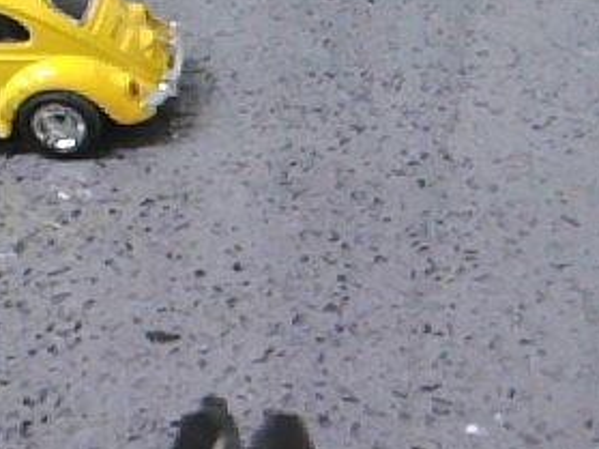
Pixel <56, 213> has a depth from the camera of 8.6 inches.
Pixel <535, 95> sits 10.3 inches from the camera.
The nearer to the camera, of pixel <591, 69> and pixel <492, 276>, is pixel <492, 276>.
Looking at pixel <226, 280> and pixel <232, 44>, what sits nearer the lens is pixel <226, 280>.
